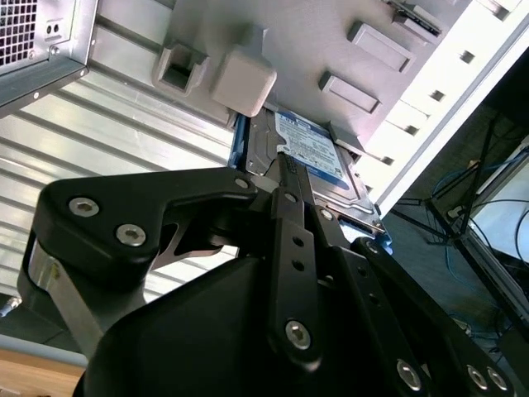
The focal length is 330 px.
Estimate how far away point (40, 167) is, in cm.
35.7
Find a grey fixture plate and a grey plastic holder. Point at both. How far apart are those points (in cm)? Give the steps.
Grey fixture plate: pixel (307, 45), depth ≈ 28.5 cm
Grey plastic holder: pixel (178, 72), depth ≈ 28.6 cm
Offset across the image ≈ 11.5 cm
Depth offset = 28.6 − 28.5 = 0.1 cm
Straight-line distance = √(offset across the image² + depth offset²) = √(11.5² + 0.1²) = 11.5 cm
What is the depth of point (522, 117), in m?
1.123
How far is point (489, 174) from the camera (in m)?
1.075
